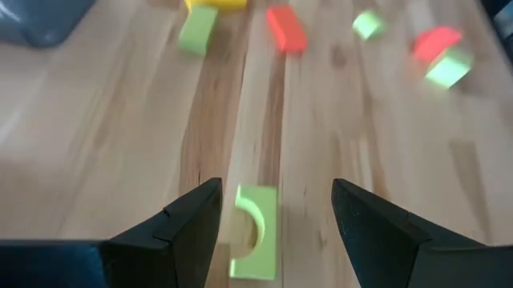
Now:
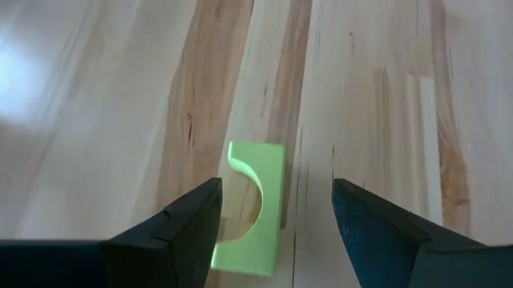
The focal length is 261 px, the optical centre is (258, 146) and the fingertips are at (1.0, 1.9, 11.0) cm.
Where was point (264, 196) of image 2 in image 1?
[265, 225]
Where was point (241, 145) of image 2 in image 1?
[246, 188]
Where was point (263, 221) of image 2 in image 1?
[265, 242]
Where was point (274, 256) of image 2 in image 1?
[275, 267]
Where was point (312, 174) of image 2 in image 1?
[291, 210]
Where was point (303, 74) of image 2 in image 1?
[281, 134]
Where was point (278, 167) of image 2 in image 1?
[273, 204]
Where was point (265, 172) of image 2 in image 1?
[264, 208]
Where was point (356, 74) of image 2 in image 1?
[317, 136]
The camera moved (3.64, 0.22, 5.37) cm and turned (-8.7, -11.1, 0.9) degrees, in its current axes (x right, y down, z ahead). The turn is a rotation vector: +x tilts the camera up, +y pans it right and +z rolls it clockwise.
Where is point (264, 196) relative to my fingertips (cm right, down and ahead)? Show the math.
In image 1: (265, 225)
Lens distortion: small
With the camera's turn undone = (265, 225) rotated by (8.7, 11.1, -0.9) degrees = (316, 184)
Disparity in x = 316 - 264 = 52 px
Pixels from centre = 316 - 258 = 58 px
Depth = (focal length · move right - pixels from centre · move ahead) / disparity = (261 · 3.64 - 58 · 5.37) / 52 = (950.04 - 311.46) / 52 = 638.58 / 52 = 12.3 cm
Right of the camera = (x - centre x) · depth / focal length = (264 - 258) · 12.3 / 261 = 0.3 cm
Down from the camera = (y - centre y) · depth / focal length = (196 - 146) · 12.3 / 261 = 2.4 cm
Offset = (right, down, depth) - fingertips = (0.3, 2.4, 12.3) - (1.0, 1.9, 11.0) = (-0.7, 0.5, 1.3) cm
Between the fingers? maybe
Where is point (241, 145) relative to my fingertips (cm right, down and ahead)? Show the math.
In image 1: (246, 188)
Lens distortion: small
With the camera's turn undone = (246, 188) rotated by (8.7, 11.1, -0.9) degrees = (297, 148)
Disparity in x = 297 - 241 = 56 px
Pixels from centre = 297 - 258 = 39 px
Depth = (focal length · move right - pixels from centre · move ahead) / disparity = (261 · 3.64 - 39 · 5.37) / 56 = (950.04 - 209.43) / 56 = 740.61 / 56 = 13.2 cm
Right of the camera = (x - centre x) · depth / focal length = (241 - 258) · 13.2 / 261 = -0.9 cm
Down from the camera = (y - centre y) · depth / focal length = (145 - 146) · 13.2 / 261 = -0.1 cm
Offset = (right, down, depth) - fingertips = (-0.9, -0.1, 13.2) - (1.0, 1.9, 11.0) = (-1.9, -2.0, 2.2) cm
Between the fingers? no
